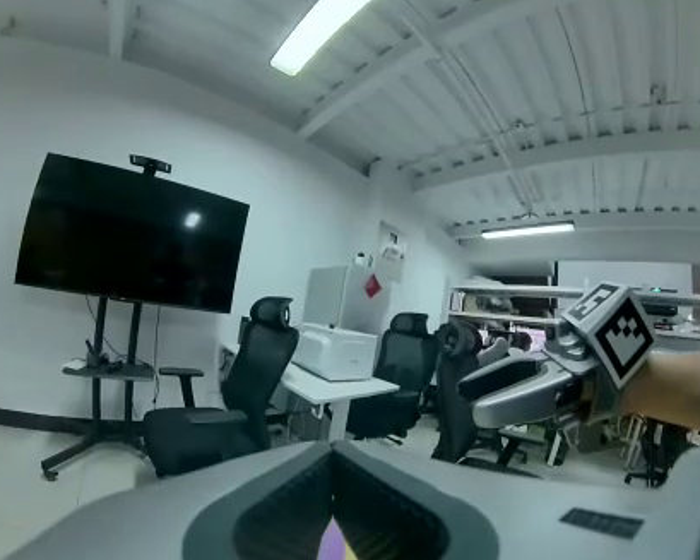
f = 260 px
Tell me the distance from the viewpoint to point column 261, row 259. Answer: 3124 mm, roughly.
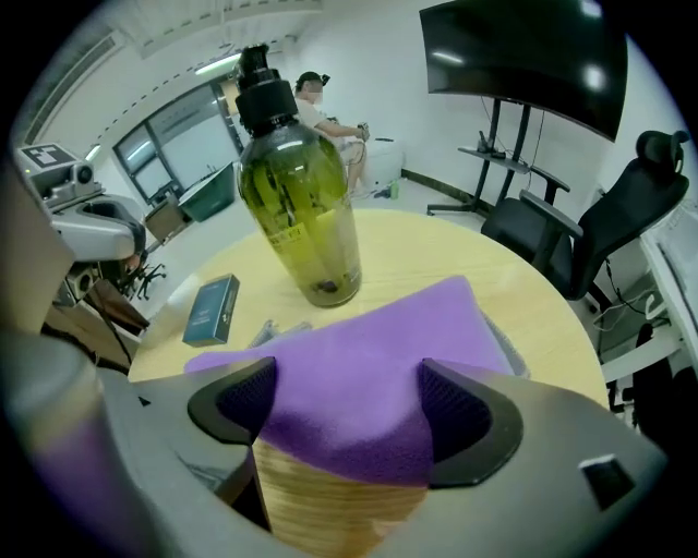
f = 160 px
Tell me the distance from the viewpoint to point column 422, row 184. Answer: 2279 mm, roughly.
